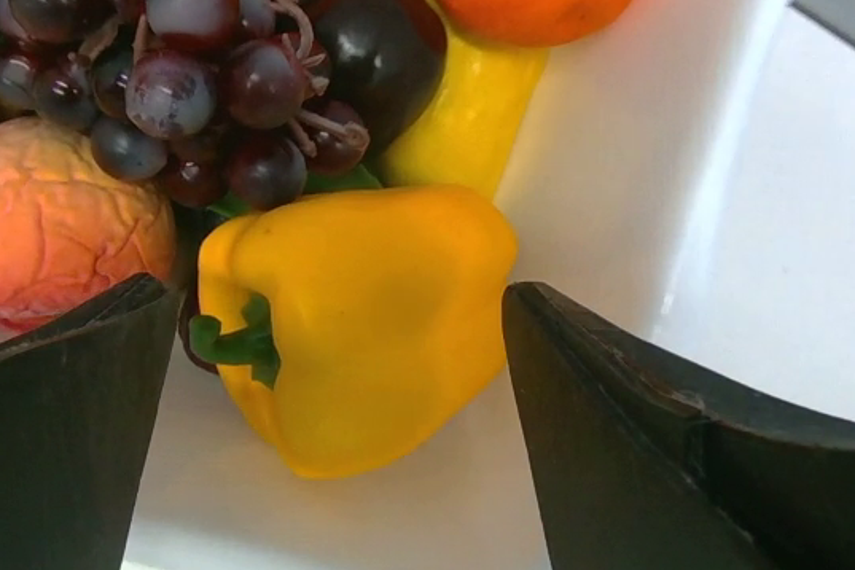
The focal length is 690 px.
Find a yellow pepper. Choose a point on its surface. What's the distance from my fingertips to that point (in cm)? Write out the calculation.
Where the fingertips would meet: pixel (336, 282), depth ≈ 14.9 cm
Yellow pepper: pixel (346, 327), depth ≈ 16.1 cm
Ahead = object depth − fingertip depth = 16.1 − 14.9 = 1.2 cm
Right of the fingertips ≈ 0.2 cm
Down from the fingertips ≈ 1.2 cm
Total distance = √(ahead² + right² + down²) = √(1.2² + 0.2² + 1.2²) = 1.7 cm
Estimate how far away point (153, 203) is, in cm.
19.4
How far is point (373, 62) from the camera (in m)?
0.200
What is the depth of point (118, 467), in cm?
11.3
